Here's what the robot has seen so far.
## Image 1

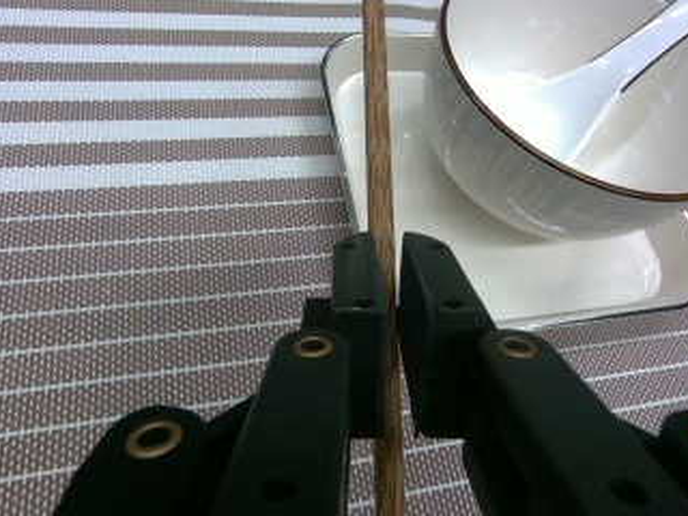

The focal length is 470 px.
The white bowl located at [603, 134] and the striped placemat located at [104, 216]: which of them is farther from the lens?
The white bowl.

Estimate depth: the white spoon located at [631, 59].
18.0 centimeters.

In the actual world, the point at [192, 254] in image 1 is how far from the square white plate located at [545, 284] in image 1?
14.2 centimeters.

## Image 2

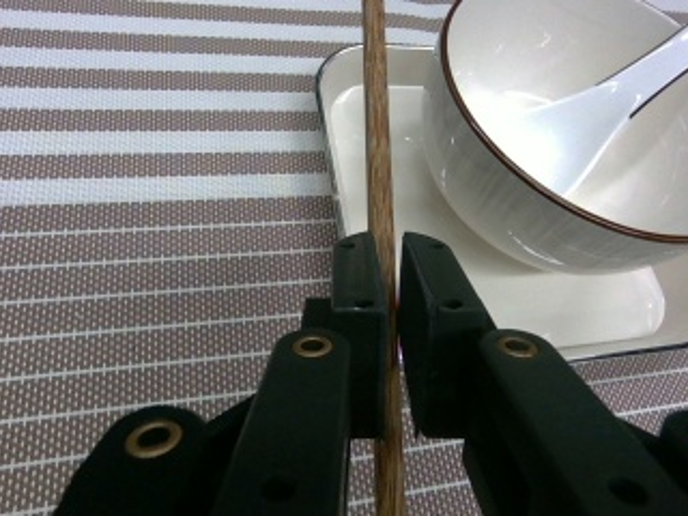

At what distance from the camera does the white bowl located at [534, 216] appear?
13.3 centimeters.

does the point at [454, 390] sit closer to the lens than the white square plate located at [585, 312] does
Yep.

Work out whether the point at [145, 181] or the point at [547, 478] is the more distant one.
The point at [145, 181].

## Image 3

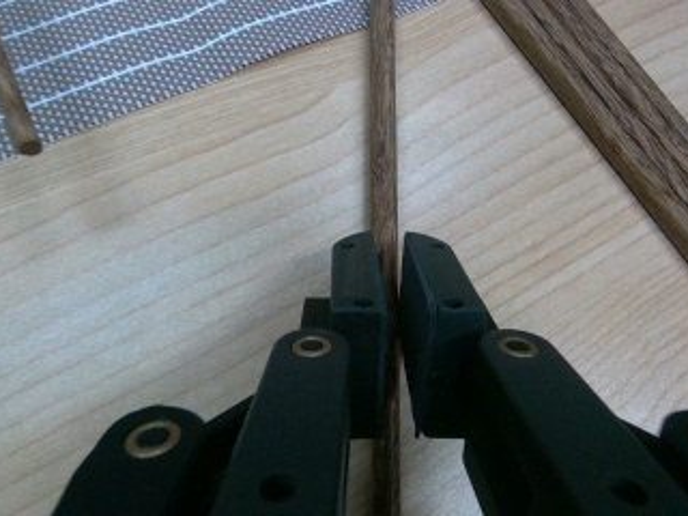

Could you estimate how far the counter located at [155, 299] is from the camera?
10.7 centimeters.

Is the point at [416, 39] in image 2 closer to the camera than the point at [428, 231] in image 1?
Nope.

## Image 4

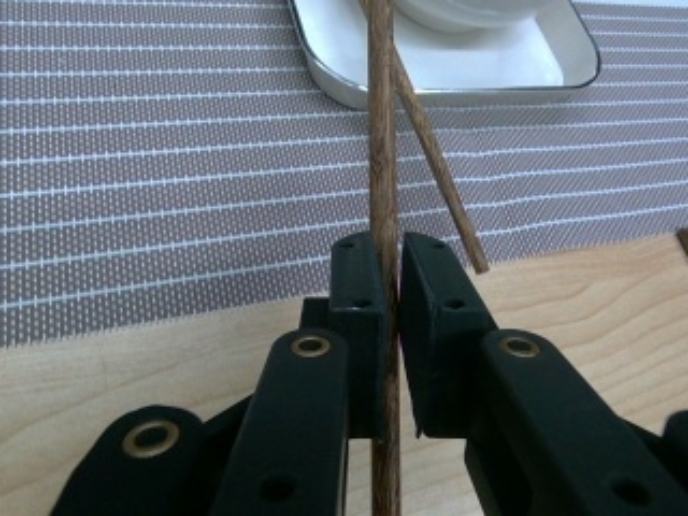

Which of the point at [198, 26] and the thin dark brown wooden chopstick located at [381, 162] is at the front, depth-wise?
The thin dark brown wooden chopstick located at [381, 162].

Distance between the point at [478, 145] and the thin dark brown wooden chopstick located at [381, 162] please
11.8 centimeters.

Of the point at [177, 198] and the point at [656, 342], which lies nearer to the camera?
The point at [177, 198].

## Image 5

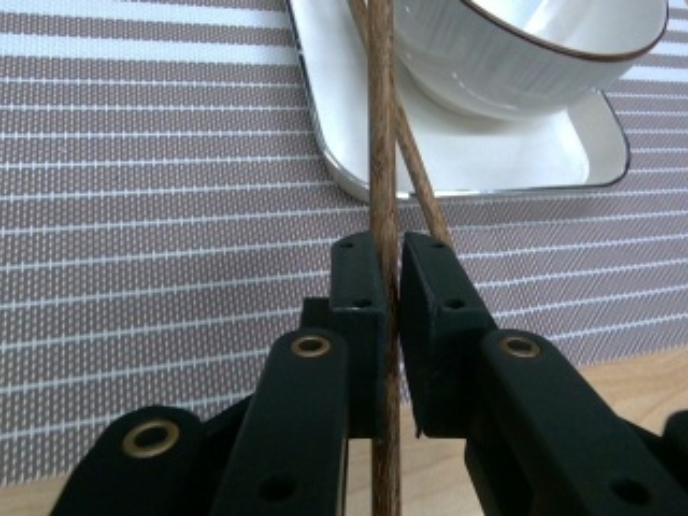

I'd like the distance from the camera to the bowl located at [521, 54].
15.3 centimeters.

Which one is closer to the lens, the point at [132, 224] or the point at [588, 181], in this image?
The point at [132, 224].

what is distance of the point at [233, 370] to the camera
14.9 centimeters.

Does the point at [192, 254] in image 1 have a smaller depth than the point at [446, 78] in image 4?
Yep.

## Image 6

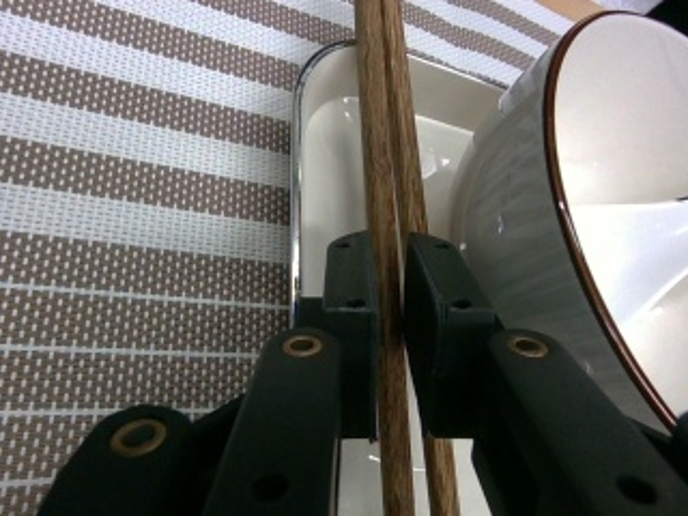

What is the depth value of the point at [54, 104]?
11.0 centimeters.

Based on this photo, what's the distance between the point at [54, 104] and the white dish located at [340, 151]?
7.5 centimeters.

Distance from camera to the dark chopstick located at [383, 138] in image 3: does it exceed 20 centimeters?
Nope.

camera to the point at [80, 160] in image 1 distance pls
18.3 centimeters.

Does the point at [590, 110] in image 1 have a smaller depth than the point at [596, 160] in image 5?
Yep.

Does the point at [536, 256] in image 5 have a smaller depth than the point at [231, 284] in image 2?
Nope.

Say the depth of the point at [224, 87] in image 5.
19.3 centimeters.

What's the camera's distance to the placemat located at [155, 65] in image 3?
13.0 centimeters.

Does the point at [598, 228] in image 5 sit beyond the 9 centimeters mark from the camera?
Yep.

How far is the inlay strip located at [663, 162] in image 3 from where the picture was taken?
12.9 centimeters.

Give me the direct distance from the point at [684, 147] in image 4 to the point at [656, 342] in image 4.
12.0 centimeters.

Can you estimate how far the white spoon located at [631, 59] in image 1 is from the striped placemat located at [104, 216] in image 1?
21.2 centimeters.

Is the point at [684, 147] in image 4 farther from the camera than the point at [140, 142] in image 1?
Yep.

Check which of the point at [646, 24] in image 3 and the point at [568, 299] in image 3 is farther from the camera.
The point at [646, 24] in image 3.

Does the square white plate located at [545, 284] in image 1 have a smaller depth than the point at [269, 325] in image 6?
Nope.

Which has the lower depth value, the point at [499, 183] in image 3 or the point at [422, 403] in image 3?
The point at [422, 403] in image 3.

